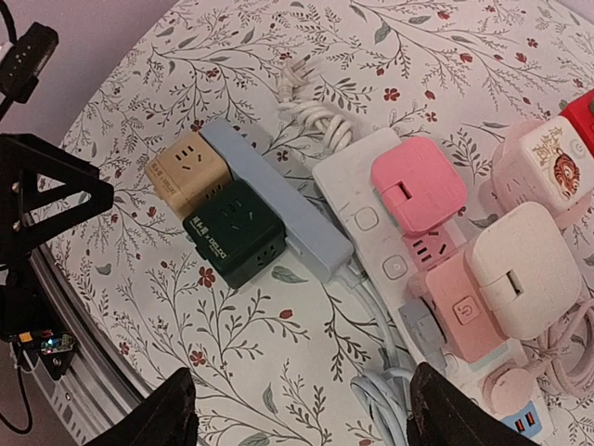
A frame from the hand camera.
The scene depth at the surface at 255,92 is thirteen inches.
Depth comparison of the surface at 172,362 and the surface at 112,74: the farther is the surface at 112,74.
Comparing the surface at 309,381 and the surface at 78,313, the smaller distance from the camera belongs to the surface at 309,381.
The camera is separated from the surface at 117,158 by fourteen inches.
